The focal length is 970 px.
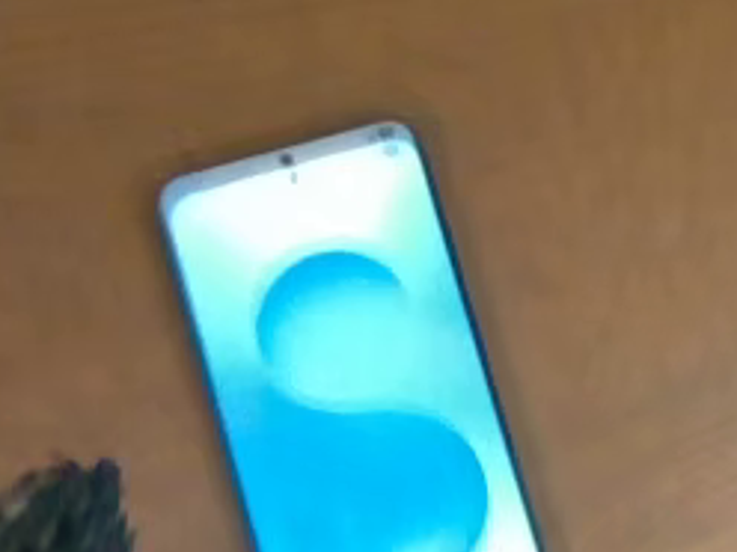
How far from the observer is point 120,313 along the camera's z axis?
0.961 ft

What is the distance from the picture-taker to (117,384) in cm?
29.2

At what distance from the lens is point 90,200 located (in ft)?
0.965

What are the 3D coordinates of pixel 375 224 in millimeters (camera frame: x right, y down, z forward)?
(3, -15, 287)

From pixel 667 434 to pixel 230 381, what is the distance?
12.9 cm

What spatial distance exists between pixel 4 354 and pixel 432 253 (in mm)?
119

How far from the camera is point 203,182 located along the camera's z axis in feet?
0.954

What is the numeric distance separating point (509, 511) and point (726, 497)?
0.068 m

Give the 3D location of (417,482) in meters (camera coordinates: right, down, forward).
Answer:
(0.015, 0.058, 0.284)

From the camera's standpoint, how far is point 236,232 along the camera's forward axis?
11.36 inches

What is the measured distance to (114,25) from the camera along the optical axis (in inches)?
11.65

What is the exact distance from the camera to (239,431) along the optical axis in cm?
28.7

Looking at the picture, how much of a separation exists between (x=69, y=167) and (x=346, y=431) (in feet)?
0.354

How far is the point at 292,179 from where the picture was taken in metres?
0.288

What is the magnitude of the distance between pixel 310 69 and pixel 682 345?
0.461 ft

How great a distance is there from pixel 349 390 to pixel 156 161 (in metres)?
0.086

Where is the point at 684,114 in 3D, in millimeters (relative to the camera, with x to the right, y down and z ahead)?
(99, -51, 291)

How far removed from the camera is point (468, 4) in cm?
29.4
